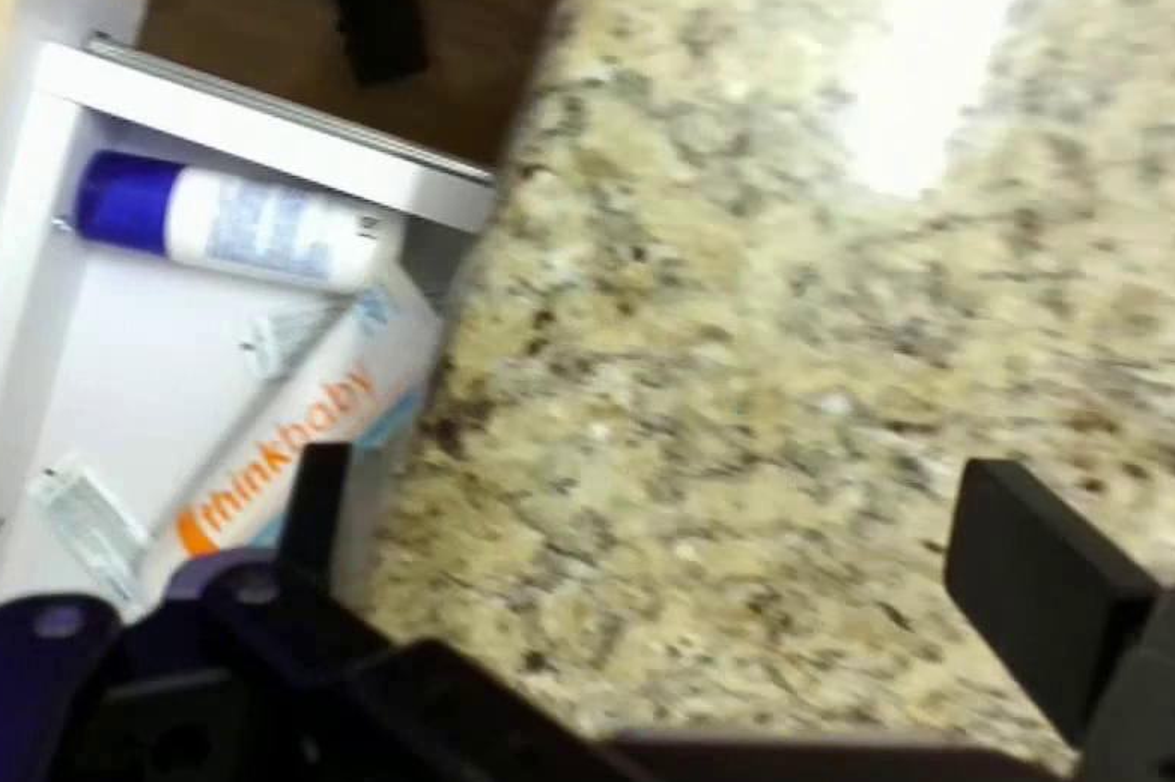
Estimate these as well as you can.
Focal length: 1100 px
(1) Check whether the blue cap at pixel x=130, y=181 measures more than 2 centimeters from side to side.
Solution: Yes
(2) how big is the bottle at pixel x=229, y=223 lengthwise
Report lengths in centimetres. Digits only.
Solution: 11.7
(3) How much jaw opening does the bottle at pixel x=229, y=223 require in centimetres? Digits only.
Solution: 3.6
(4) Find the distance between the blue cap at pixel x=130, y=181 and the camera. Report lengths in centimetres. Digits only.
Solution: 39.5
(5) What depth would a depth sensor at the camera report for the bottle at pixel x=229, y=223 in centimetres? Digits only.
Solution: 39.7
